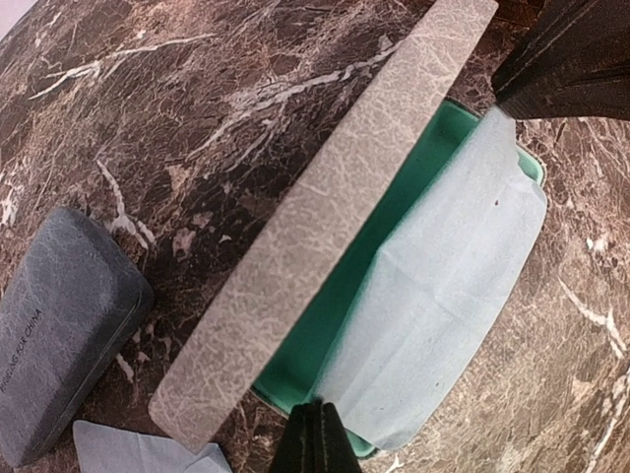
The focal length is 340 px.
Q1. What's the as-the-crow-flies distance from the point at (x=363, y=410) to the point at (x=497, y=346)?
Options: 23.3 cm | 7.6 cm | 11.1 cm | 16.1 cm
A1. 7.6 cm

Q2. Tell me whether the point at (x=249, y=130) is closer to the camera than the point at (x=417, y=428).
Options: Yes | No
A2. No

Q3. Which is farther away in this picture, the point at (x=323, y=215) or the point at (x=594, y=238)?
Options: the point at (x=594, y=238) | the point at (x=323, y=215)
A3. the point at (x=594, y=238)

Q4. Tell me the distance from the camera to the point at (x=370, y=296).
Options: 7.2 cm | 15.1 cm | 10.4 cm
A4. 10.4 cm

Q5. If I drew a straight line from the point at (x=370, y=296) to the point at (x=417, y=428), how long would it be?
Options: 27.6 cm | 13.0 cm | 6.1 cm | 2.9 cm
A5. 6.1 cm

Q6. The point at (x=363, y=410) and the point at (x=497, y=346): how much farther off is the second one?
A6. 2.9 cm.

